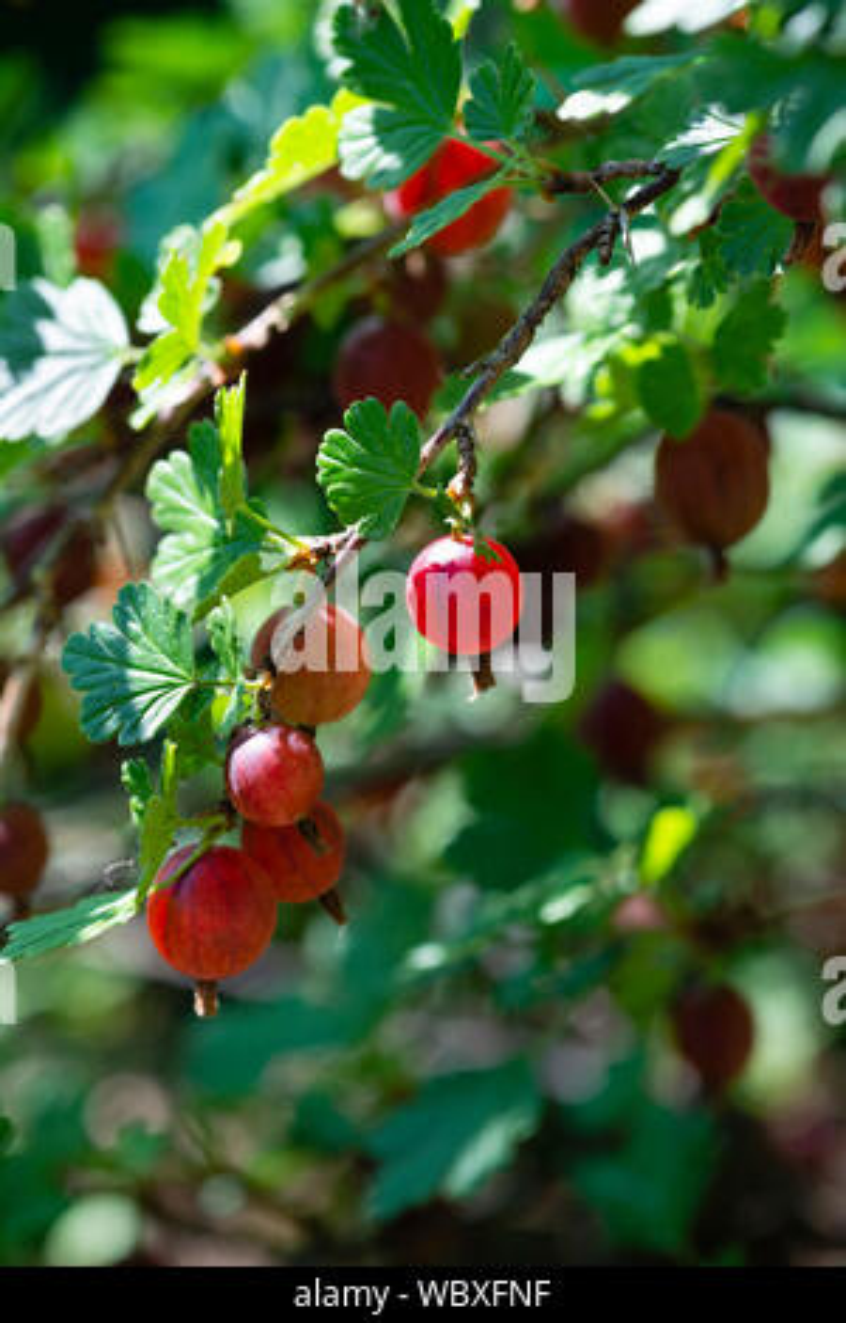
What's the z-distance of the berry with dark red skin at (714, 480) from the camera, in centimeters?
32.6 cm or so.
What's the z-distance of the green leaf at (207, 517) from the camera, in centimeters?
27.6 cm or so.
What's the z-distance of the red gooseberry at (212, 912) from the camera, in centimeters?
25.7 cm or so.
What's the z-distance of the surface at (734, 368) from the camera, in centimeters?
30.3 cm or so.
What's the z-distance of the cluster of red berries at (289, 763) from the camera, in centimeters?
24.8 cm or so.
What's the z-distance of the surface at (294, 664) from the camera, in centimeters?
26.3 cm or so.
